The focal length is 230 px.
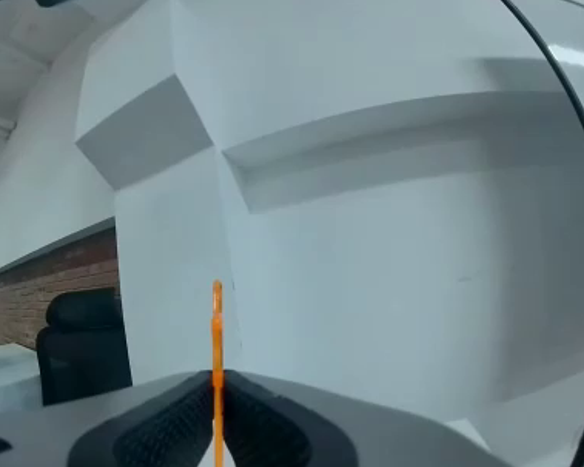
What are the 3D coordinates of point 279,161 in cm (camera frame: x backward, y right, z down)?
(-72.2, -3.2, -22.3)

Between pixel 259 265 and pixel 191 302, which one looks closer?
pixel 191 302

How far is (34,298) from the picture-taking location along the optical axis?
91.8 centimetres

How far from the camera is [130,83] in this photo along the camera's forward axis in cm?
46.8

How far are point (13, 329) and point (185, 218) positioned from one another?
7.477 feet

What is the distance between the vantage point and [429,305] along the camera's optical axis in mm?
607

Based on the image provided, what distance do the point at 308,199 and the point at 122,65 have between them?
682mm

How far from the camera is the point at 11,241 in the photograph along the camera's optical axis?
868 mm

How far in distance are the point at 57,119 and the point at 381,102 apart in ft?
5.386

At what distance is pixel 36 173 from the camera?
86.2cm

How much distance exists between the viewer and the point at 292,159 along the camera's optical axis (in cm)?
71.7

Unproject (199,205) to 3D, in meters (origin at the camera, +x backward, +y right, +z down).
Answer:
(-0.554, -0.228, -0.074)

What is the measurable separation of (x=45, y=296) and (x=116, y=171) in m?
1.198

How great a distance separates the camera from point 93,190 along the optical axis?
28.32 inches

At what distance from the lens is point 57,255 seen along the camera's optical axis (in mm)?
899

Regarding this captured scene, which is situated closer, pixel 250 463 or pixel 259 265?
pixel 250 463

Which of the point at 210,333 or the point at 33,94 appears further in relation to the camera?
the point at 33,94

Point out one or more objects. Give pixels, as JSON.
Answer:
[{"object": "star stick", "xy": [219, 361]}]
